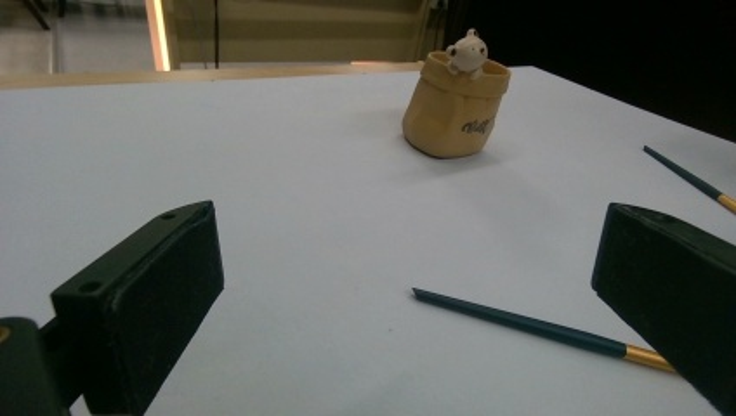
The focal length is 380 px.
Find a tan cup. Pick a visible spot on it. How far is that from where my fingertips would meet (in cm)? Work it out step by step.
Where the fingertips would meet: pixel (401, 214), depth ≈ 11.2 cm
Tan cup: pixel (448, 123), depth ≈ 31.8 cm
Forward = object depth − fingertip depth = 31.8 − 11.2 = 20.6 cm
Right of the fingertips ≈ 5.8 cm
Down from the fingertips ≈ -7.3 cm
Total distance = √(forward² + right² + down²) = √(20.6² + 5.8² + (-7.3)²) = 22.6 cm
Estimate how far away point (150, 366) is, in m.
0.06
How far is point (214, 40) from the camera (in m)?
1.40
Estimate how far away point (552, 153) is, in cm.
39.4
